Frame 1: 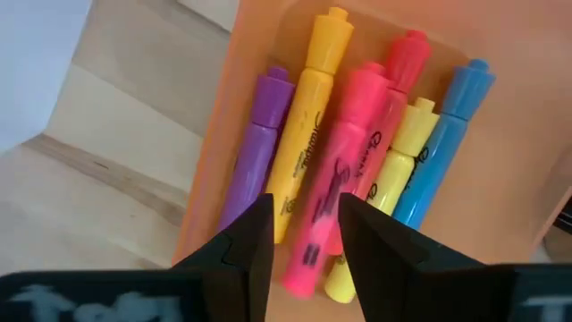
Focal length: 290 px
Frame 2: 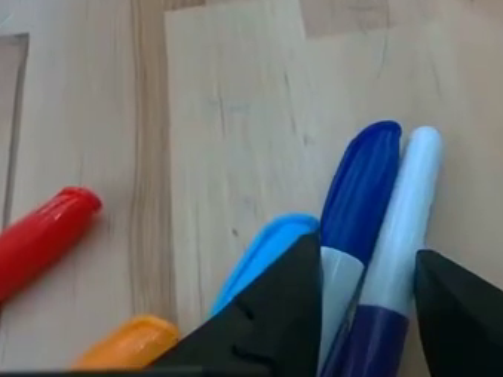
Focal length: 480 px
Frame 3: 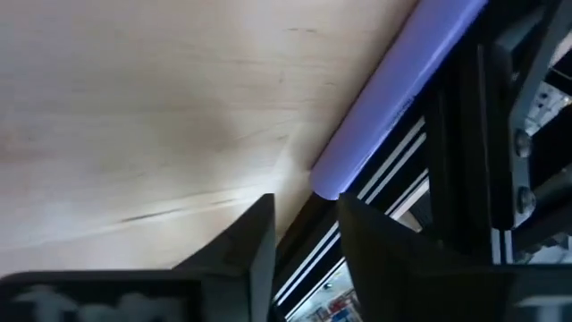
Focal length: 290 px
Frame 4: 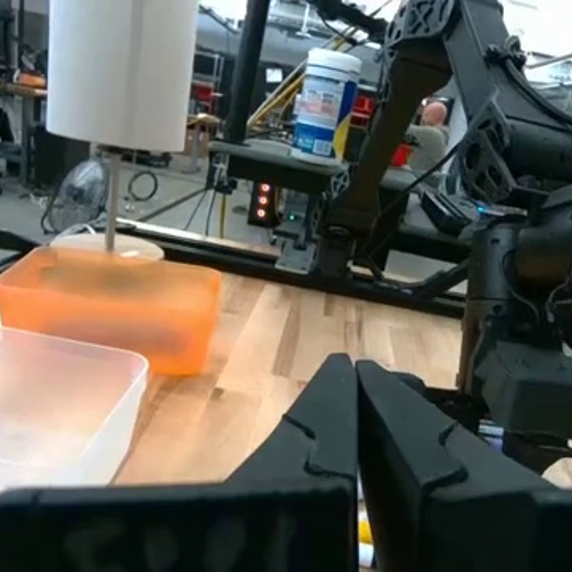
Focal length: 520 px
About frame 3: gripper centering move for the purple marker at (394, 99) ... 3.0 cm to the right / 3.9 cm up
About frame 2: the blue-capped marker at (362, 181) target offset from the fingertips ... 0.1 cm to the left / 1.7 cm up / 1.1 cm forward
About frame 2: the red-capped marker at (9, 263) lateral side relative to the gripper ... left
